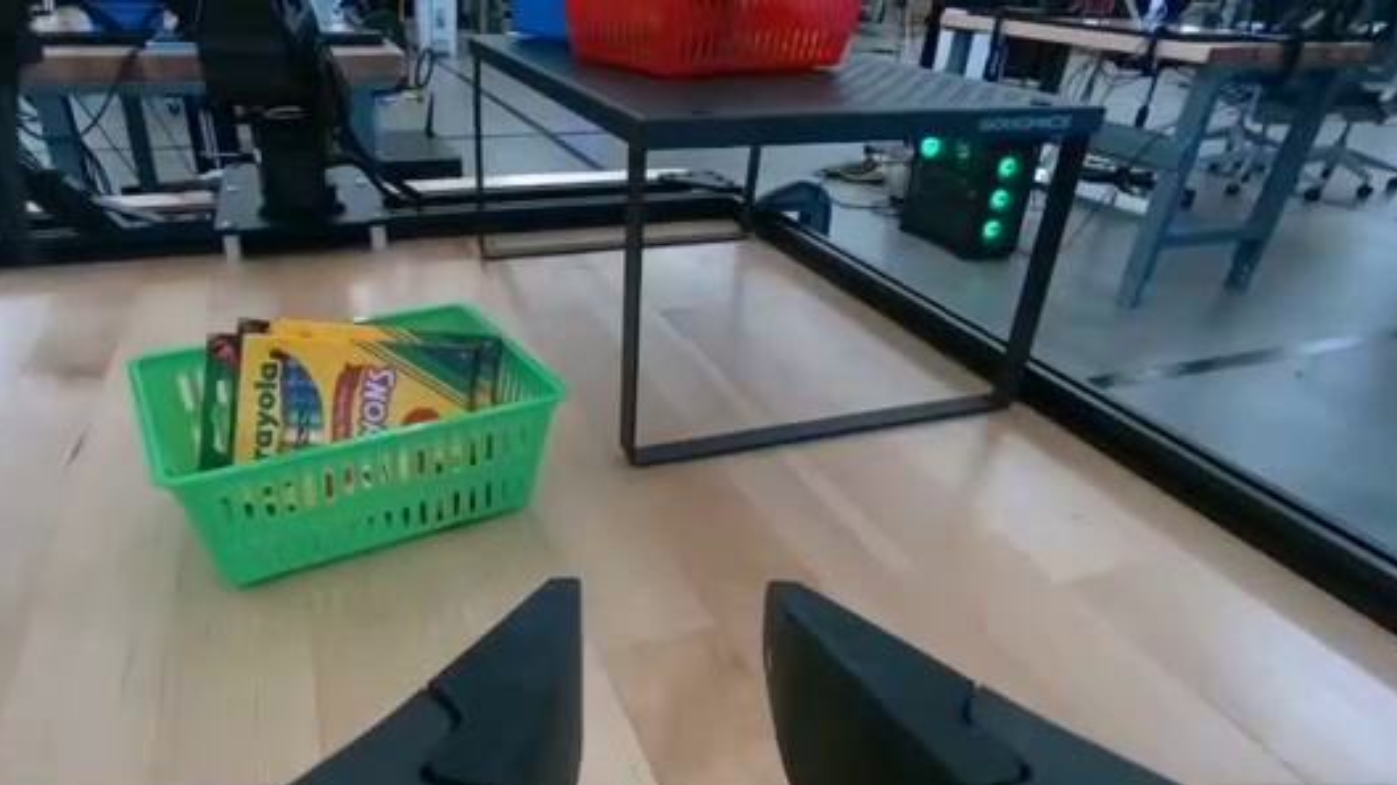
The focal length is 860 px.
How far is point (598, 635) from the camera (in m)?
0.306
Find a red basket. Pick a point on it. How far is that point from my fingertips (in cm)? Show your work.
Where the fingertips would meet: at (687, 619), depth ≈ 10.9 cm
Red basket: at (669, 38), depth ≈ 41.5 cm
Ahead = object depth - fingertip depth = 41.5 - 10.9 = 30.6 cm
Right of the fingertips ≈ 2.1 cm
Down from the fingertips ≈ -22.9 cm
Distance = √(ahead² + right² + down²) = √(30.6² + 2.1² + (-22.9)²) = 38.3 cm
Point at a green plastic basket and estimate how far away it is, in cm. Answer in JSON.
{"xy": [294, 511], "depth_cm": 31.3}
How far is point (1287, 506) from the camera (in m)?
0.363
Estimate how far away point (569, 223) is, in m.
0.727
